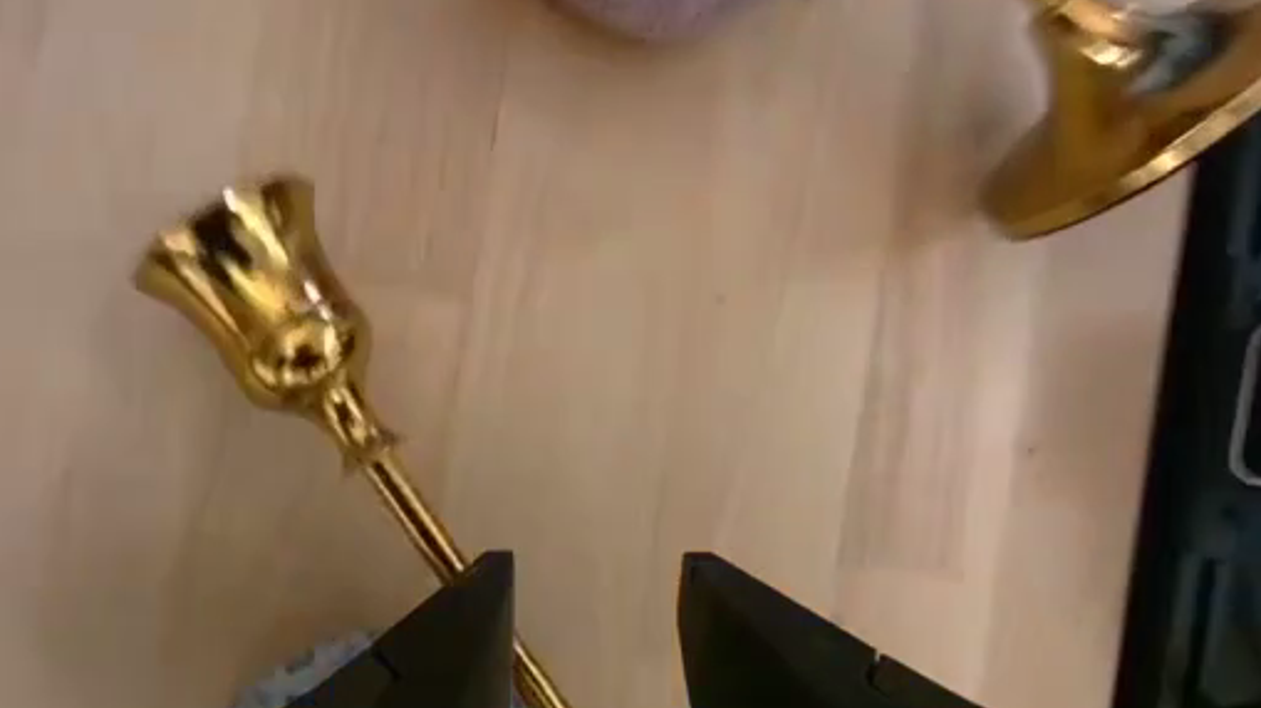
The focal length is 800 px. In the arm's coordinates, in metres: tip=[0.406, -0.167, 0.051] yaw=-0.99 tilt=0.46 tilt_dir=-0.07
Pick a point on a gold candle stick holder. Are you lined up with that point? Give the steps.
Gold candle stick holder: at (271, 305)
Where the gripper would land: (491, 542)
Offset right in the image ≈ -0.042 m
Offset up in the image ≈ 0.043 m
Image right, in the arm's axes = (cos(yaw), sin(yaw)) = (cos(-0.99), sin(-0.99)) = (0.549, -0.836)
Image up, in the arm's axes = (-sin(yaw), cos(yaw)) = (0.836, 0.549)
Move = offset right × image right + offset up × image up = -0.042 × (0.549, -0.836) + 0.043 × (0.836, 0.549) = (0.013, 0.059) m
Goal = tip + move = (0.406, -0.167) + (0.013, 0.059) = (0.419, -0.108) m
Length of the move = √(0.013² + 0.059²) = 0.060 m
Lined up (within 0.02 m)? 0.060 ≥ 0.02, so no
